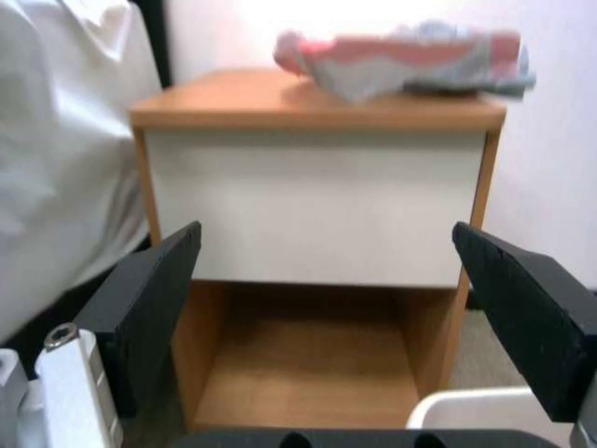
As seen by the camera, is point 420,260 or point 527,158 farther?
point 527,158

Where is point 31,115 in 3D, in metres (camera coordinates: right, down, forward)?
(-0.174, -0.053, 0.193)

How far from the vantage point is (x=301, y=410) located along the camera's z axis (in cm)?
49.9

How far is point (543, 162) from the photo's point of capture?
62.9 centimetres

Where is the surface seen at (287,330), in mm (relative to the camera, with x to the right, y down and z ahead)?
(-25, 165, 620)

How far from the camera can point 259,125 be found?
0.969 ft

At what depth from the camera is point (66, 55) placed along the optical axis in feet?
1.10

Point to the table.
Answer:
(237,99)

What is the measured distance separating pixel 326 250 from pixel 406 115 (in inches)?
5.59

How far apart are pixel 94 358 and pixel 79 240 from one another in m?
0.33

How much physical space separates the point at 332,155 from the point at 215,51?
0.40m

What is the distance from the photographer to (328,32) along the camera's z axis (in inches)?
22.74

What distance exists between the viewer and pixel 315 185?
1.080 feet

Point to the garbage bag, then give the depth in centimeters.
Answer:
(405, 59), 27.8 centimeters

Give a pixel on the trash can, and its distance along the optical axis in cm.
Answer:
[485, 404], 25.9 cm

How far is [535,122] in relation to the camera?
60.3 cm

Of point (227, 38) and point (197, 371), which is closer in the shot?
point (197, 371)

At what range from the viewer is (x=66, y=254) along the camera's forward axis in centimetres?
31.2

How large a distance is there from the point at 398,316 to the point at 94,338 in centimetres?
62.6

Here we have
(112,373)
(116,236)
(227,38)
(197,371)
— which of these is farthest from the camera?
(227,38)
